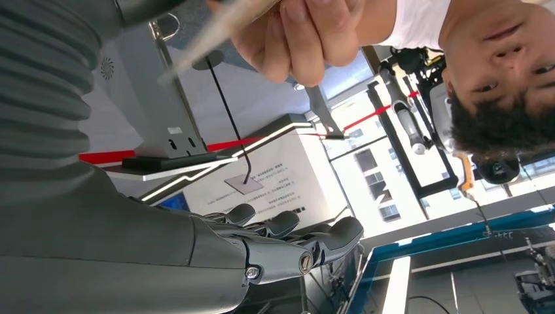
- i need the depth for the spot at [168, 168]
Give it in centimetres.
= 104
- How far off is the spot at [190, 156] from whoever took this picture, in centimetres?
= 114
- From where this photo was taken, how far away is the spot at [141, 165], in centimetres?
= 107
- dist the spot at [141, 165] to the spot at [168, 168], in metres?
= 0.11
